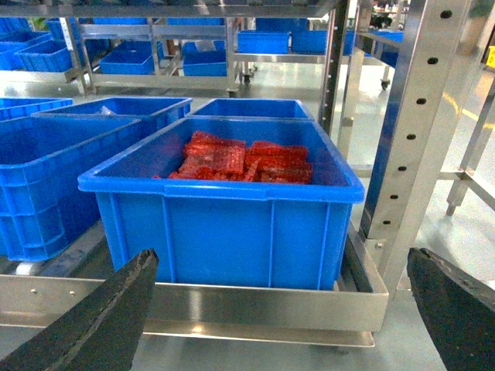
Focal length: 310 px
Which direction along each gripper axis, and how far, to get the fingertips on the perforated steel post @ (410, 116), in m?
It's 0.203 metres to the right, 0.051 metres down and 0.345 metres forward.
